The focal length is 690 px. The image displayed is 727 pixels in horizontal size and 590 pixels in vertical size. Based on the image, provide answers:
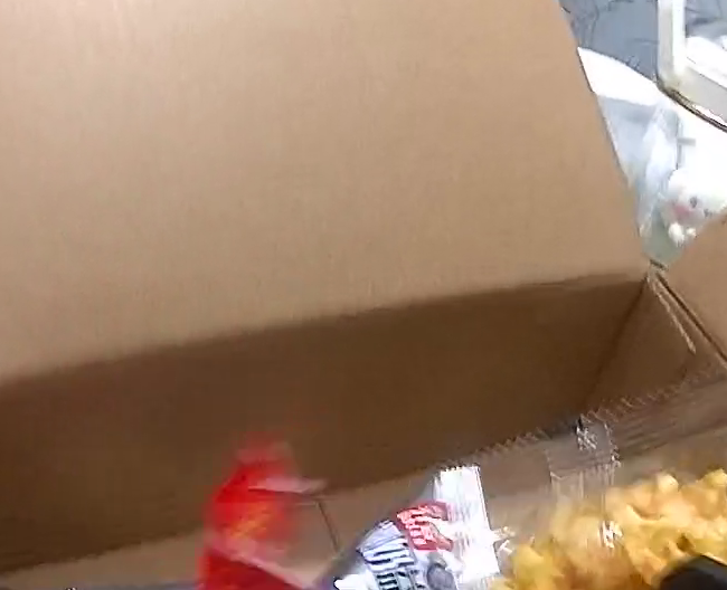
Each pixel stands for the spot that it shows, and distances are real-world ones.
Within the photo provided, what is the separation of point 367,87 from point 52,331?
0.355 feet

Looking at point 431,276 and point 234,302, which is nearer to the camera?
point 234,302

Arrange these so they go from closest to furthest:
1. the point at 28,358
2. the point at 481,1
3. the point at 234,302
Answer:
the point at 28,358 → the point at 234,302 → the point at 481,1

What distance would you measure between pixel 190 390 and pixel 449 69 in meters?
0.12

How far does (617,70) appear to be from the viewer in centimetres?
31.6

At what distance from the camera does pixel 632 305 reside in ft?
0.74

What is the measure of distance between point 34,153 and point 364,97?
0.295 ft

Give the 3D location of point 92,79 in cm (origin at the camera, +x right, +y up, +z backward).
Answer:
(-6.7, 5.8, -16.3)

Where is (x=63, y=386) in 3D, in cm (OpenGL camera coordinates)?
(-7.0, -2.0, -14.8)

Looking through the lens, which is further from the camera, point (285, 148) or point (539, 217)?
point (539, 217)

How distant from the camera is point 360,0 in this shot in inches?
7.73

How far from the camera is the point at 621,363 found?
238 mm

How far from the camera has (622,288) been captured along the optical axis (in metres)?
0.22

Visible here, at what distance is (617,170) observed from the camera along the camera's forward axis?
22.0cm

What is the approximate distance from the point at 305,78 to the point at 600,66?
19.4cm

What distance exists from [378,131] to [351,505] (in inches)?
4.88

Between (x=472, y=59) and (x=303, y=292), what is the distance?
0.10m

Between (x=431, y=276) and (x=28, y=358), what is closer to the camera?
(x=28, y=358)

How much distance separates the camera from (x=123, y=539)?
0.648 ft

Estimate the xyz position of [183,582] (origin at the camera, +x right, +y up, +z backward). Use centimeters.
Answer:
(-5.4, -8.9, -19.4)

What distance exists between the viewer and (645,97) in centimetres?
29.8

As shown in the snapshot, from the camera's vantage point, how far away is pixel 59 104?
15.8 cm

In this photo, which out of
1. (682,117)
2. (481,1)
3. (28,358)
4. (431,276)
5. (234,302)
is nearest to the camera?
(28,358)
